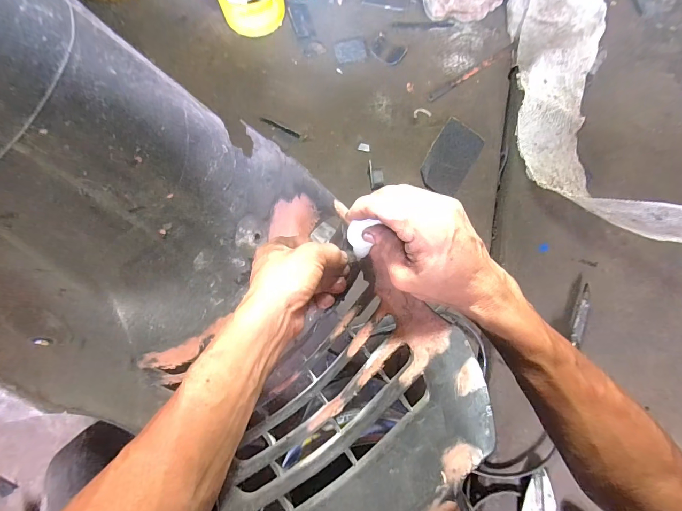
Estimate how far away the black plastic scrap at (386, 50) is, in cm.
57.1
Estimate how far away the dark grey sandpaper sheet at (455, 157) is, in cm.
53.7
